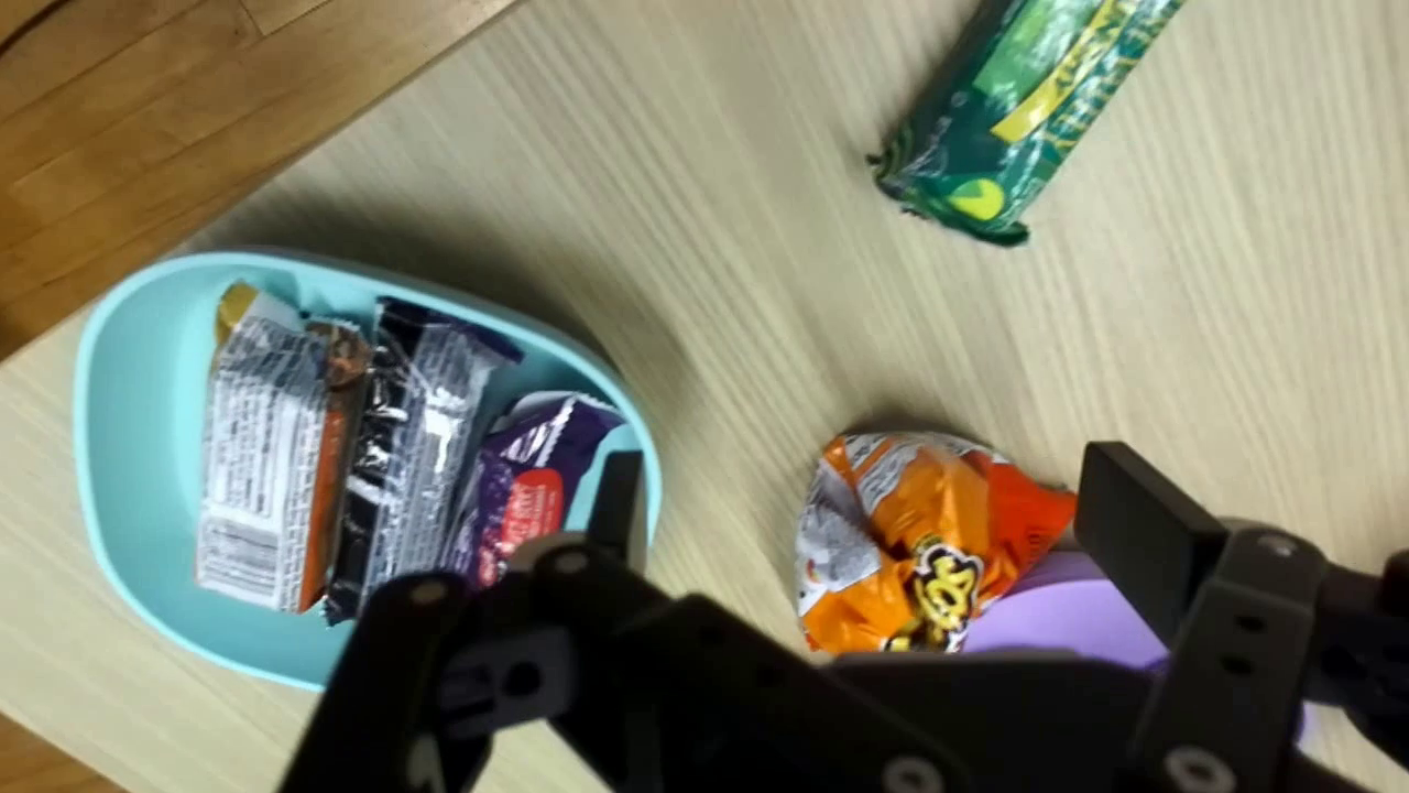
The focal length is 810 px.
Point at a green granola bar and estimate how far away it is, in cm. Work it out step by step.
Position in the image: (991, 133)
Edges: (961, 50), (1083, 131)
Size in pixels = sqrt((1083 - 961)^2 + (131 - 50)^2) = 146 px
Physical size: about 3.9 cm
Depth = focal length * physical size / size in pixels = 810 * 3.9 / 146 = 21.6 cm
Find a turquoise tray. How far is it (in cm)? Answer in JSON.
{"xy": [149, 332], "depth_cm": 26.8}
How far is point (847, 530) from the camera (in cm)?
26.8
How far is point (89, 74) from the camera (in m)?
0.925
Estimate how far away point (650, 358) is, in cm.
27.7
